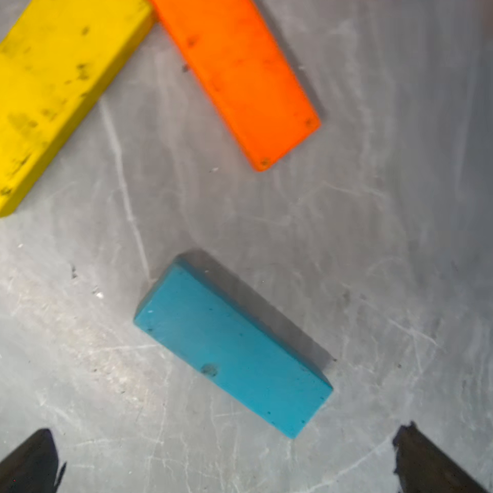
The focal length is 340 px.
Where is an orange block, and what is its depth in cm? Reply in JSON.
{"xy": [215, 25], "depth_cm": 12.2}
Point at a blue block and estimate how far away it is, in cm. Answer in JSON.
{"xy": [188, 315], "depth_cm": 13.9}
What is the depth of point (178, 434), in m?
0.17
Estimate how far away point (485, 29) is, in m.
0.15
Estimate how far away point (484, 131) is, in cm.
15.7
